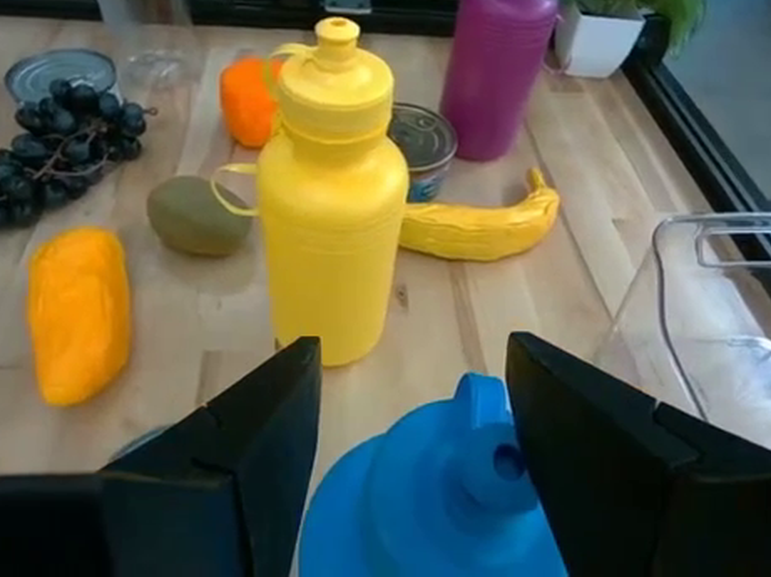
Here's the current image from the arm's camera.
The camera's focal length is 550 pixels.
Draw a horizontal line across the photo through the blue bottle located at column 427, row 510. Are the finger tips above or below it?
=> above
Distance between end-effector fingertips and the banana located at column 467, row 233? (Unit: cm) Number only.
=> 27.9
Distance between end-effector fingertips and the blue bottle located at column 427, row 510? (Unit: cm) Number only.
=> 3.2
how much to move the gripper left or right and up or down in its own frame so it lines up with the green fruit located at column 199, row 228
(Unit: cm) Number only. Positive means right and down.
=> (-12.4, 4.3)
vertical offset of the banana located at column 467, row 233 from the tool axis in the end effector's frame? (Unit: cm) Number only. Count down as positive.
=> 5.3
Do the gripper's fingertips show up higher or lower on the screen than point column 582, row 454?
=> higher
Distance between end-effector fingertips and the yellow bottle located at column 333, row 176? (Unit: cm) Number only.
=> 14.1
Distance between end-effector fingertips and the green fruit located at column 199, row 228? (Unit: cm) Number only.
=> 27.8
